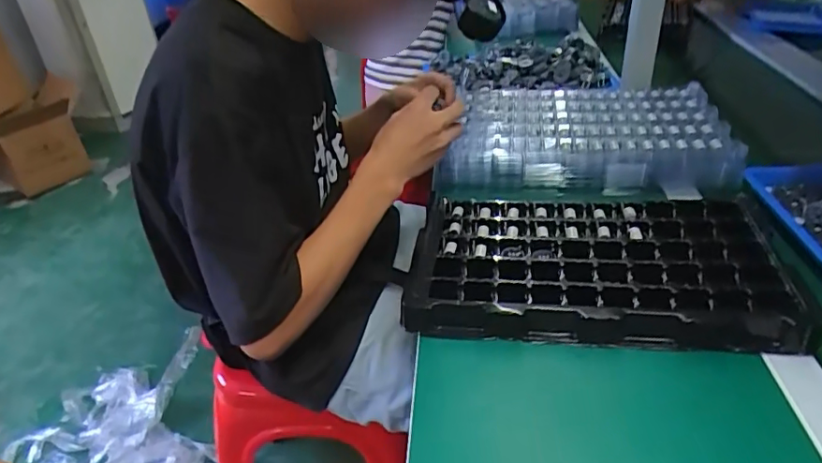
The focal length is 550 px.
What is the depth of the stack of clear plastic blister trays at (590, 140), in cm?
78.4
